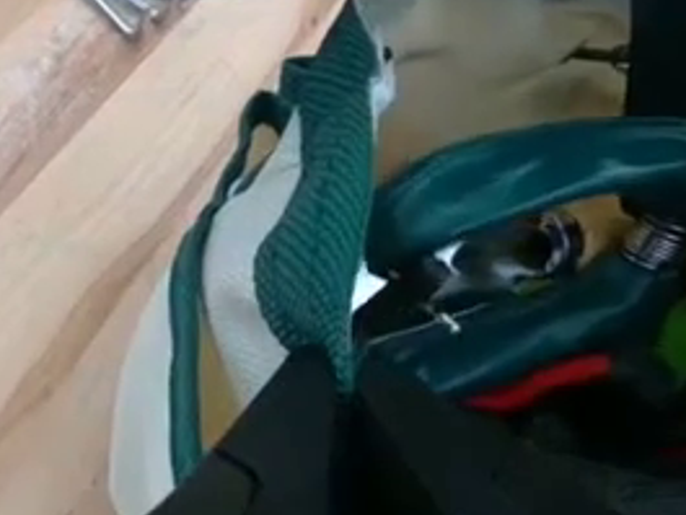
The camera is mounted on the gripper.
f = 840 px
How far do you reckon pixel (156, 275) is from pixel (446, 24)? Answer in cm. Number only.
12.6
Estimate depth: pixel (446, 24). Answer in cm. Number only.
18.1
Need the camera-distance difference: pixel (327, 223) minus pixel (216, 503). Answer in cm. Number only.
4.7
I want to know how far pixel (156, 275) is from the camera. Answer in cm. Number only.
26.1
